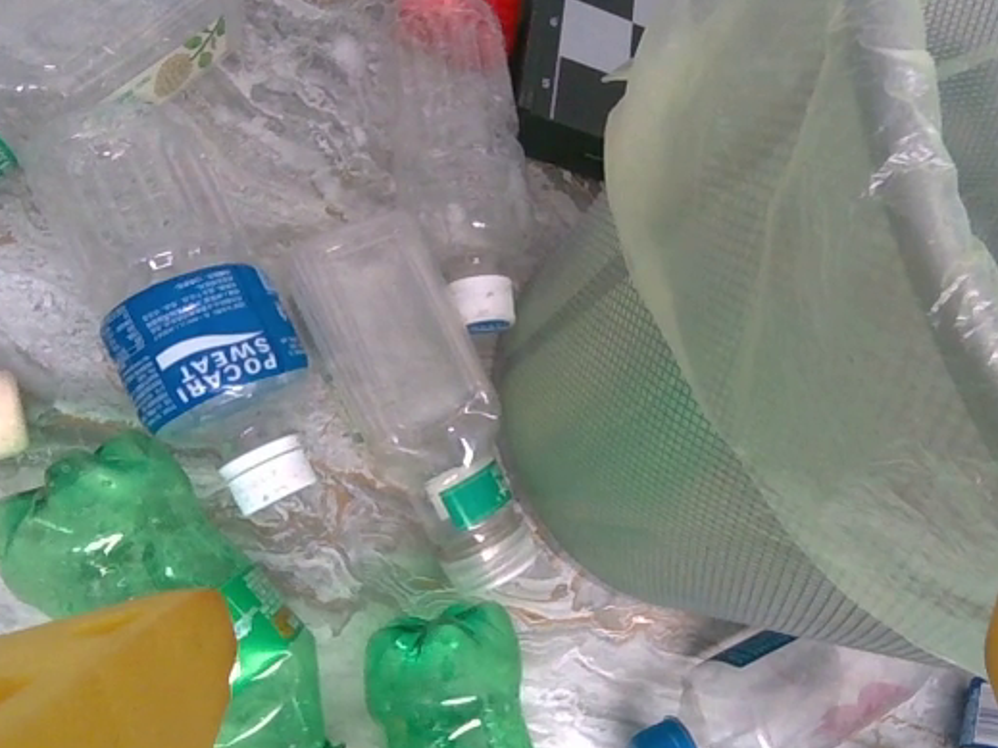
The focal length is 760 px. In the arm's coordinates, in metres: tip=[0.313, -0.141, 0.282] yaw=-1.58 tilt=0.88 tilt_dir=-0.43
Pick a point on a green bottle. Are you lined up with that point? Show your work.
Green bottle: pixel (443, 677)
Going straight down, the gripper lands at: (333, 615)
Offset right in the image ≈ 0.036 m
Offset up in the image ≈ -0.022 m
Image right, in the arm's axes = (cos(yaw), sin(yaw)) = (cos(-1.58), sin(-1.58)) = (-0.009, -1.000)
Image up, in the arm's axes = (-sin(yaw), cos(yaw)) = (1.000, -0.009)
Move = offset right · image right + offset up · image up = 0.036 · (-0.009, -1.000) + (-0.022) · (1.000, -0.009) = (-0.022, -0.036) m
Target = tip + move = (0.313, -0.141) + (-0.022, -0.036) = (0.291, -0.177) m
Distance to move = √((-0.022)² + (-0.036)²) = 0.042 m
Lined up (within 0.02 m)? 0.042 ≥ 0.02, so no
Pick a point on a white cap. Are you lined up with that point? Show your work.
White cap: pixel (275, 470)
Going straight down, the gripper lands at: (333, 615)
Offset right in the image ≈ -0.031 m
Offset up in the image ≈ 0.052 m
Image right, in the arm's axes = (cos(yaw), sin(yaw)) = (cos(-1.58), sin(-1.58)) = (-0.009, -1.000)
Image up, in the arm's axes = (-sin(yaw), cos(yaw)) = (1.000, -0.009)
Move = offset right · image right + offset up · image up = -0.031 · (-0.009, -1.000) + 0.052 · (1.000, -0.009) = (0.052, 0.031) m
Target = tip + move = (0.313, -0.141) + (0.052, 0.031) = (0.365, -0.110) m
Distance to move = √(0.052² + 0.031²) = 0.061 m
Lined up (within 0.02 m)? 0.061 ≥ 0.02, so no
